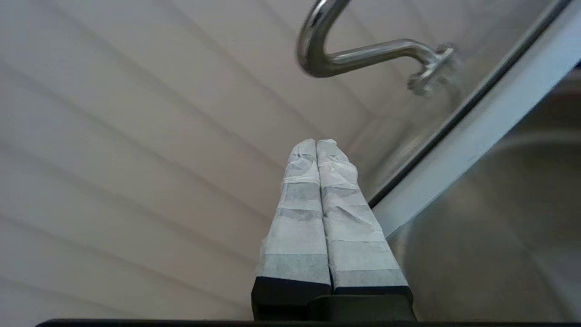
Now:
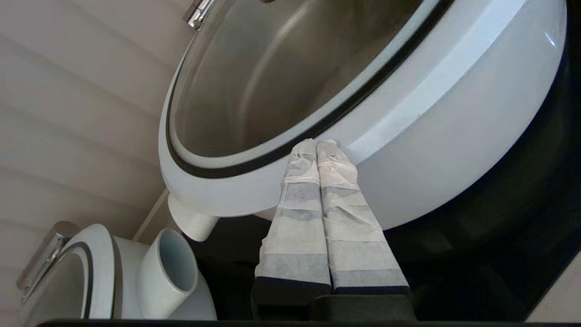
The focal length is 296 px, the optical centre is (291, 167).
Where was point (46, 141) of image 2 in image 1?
[220, 267]
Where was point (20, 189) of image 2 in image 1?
[192, 305]
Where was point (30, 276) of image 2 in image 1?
out of view
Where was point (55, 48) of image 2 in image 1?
[246, 196]
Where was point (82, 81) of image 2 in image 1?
[258, 218]
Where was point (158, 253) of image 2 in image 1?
out of view
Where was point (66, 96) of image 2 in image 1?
[243, 230]
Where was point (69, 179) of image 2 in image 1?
[228, 296]
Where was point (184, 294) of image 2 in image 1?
out of view
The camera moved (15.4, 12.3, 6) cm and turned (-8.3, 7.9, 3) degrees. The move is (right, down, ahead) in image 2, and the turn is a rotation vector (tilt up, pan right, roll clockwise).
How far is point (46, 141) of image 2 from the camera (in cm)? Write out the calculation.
Same point in image 1: (220, 267)
Lens distortion: small
Without the rotation = (220, 267) rotated by (8.3, -7.9, -3) degrees = (183, 229)
Parallax in x = 183 − 46 = 137 px
Pixels from centre = 183 − 291 = -108 px
Depth = (focal length × move right − pixels from centre × move ahead) ÷ parallax = (296 × 15.4 − (-108) × 6) ÷ 137 = (4558.4 − (-648)) ÷ 137 = 5206.4 ÷ 137 = 38.0 cm
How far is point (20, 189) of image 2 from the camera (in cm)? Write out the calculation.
Same point in image 1: (192, 305)
Lens distortion: small
Without the rotation = (192, 305) rotated by (8.3, -7.9, -3) degrees = (158, 268)
Parallax in x = 158 − 20 = 138 px
Pixels from centre = 158 − 291 = -133 px
Depth = (focal length × move right − pixels from centre × move ahead) ÷ parallax = (296 × 15.4 − (-133) × 6) ÷ 138 = (4558.4 − (-798)) ÷ 138 = 5356.4 ÷ 138 = 38.8 cm
